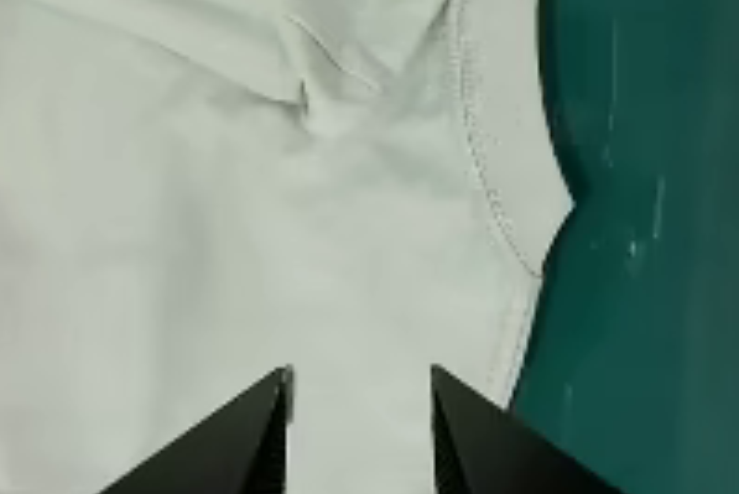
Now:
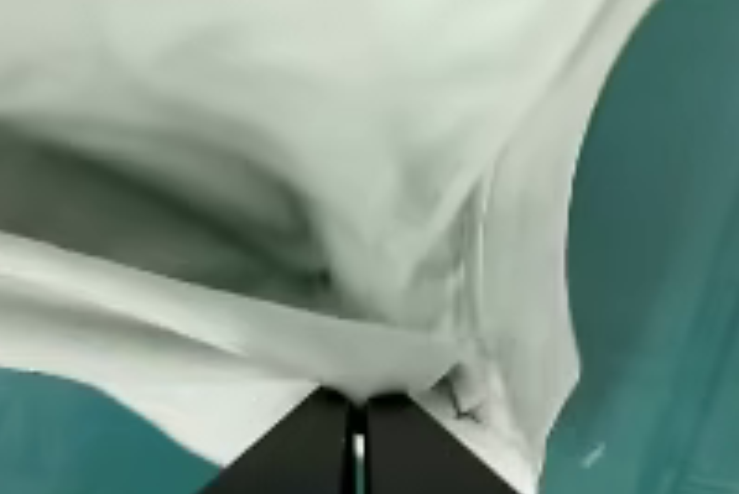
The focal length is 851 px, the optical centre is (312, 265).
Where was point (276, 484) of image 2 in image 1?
on the gripper
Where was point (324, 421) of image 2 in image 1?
on the gripper
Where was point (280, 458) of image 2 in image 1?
on the gripper
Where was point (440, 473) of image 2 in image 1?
on the gripper
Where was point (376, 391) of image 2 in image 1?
on the gripper
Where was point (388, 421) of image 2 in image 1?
on the gripper
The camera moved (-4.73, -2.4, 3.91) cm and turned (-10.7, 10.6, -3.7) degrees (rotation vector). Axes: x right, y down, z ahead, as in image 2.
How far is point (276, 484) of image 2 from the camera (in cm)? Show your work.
Match in image 1: it moves with the camera, so can't triangulate
Depth by eye: about 11.5 cm
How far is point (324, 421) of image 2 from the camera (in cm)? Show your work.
Match in image 1: it moves with the camera, so can't triangulate
Depth by eye: about 13.8 cm
